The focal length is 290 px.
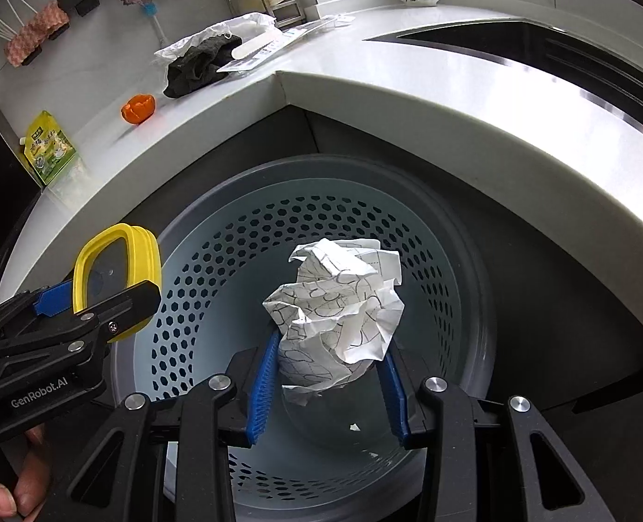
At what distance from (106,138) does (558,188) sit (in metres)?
0.545

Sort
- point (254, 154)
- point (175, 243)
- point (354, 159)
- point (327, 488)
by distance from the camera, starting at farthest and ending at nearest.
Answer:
point (254, 154)
point (175, 243)
point (354, 159)
point (327, 488)

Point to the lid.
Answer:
(117, 273)

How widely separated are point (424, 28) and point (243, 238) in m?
0.314

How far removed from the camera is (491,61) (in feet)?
0.437

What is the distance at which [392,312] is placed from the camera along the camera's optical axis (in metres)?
0.097

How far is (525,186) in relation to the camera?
9.2cm

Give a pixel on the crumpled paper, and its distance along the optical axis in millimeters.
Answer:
[340, 314], 98 millimeters

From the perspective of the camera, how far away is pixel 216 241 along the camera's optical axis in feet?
0.856

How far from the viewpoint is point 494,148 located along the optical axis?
0.313 feet

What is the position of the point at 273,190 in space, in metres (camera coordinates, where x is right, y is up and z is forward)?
(-0.042, 0.062, 0.244)

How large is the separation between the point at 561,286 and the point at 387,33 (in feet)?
0.944

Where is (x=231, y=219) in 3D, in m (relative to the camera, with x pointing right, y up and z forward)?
(-0.084, 0.039, 0.256)

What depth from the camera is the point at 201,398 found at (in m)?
0.068

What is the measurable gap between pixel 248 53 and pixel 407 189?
9.31 inches

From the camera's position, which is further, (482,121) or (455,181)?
(455,181)

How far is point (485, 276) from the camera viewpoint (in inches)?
4.96

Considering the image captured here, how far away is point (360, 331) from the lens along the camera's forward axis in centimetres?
9.6

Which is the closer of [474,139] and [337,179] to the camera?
[474,139]
